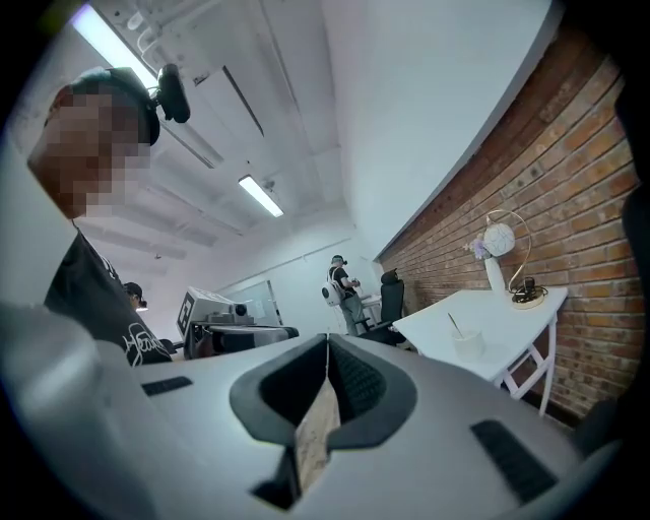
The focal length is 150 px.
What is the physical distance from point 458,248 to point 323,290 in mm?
1962

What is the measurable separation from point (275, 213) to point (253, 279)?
191.0cm

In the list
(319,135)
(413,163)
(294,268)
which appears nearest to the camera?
(413,163)

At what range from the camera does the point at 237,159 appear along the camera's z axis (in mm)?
1866

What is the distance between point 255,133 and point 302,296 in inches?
124.95

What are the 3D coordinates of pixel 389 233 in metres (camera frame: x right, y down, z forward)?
(0.747, -0.299, 1.741)

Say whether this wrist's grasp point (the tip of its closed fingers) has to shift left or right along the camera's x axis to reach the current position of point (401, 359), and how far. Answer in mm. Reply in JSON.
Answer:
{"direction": "right", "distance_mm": 42}

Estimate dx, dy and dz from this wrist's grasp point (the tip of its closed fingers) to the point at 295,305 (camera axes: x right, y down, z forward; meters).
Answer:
(-0.744, 1.068, 3.435)

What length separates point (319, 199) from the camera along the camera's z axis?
11.543ft

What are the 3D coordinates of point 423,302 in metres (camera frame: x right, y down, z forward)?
(1.218, 0.556, 1.723)

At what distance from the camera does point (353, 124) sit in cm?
132.3

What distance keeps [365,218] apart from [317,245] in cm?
144.8

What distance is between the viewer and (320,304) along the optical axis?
11.349 ft

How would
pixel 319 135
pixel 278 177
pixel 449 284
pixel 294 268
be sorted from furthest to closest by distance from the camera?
pixel 294 268
pixel 278 177
pixel 319 135
pixel 449 284

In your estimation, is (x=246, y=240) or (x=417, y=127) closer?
(x=417, y=127)

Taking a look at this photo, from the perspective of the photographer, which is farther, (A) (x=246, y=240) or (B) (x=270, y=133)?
(A) (x=246, y=240)

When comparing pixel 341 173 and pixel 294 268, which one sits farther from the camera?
pixel 294 268

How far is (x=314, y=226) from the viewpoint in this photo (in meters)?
3.710

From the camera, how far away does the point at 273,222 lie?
3.855m

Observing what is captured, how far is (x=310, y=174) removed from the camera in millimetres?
2638

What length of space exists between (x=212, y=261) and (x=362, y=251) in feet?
13.848

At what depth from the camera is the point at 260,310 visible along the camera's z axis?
12.129ft

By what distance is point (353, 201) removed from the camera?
282.6 centimetres

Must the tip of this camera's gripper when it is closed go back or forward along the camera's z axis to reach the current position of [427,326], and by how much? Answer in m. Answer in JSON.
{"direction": "forward", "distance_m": 0.610}

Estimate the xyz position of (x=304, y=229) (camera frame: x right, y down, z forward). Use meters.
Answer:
(-0.552, -0.722, 3.734)

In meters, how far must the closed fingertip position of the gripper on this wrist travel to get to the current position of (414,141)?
1.092

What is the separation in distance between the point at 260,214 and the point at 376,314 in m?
3.480
